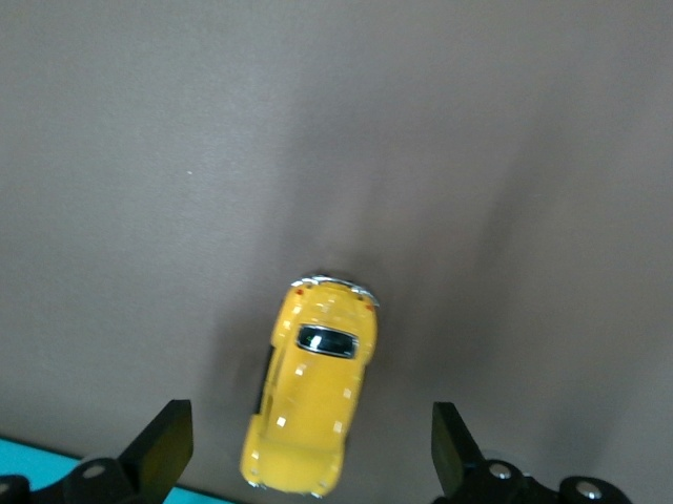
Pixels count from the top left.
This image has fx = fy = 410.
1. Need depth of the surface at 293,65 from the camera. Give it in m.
Roughly 0.181m.
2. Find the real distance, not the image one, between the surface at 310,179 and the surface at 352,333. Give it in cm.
Roughly 7.3cm.
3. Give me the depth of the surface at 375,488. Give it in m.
Roughly 0.215m.
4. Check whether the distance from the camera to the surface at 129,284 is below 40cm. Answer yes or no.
Yes.
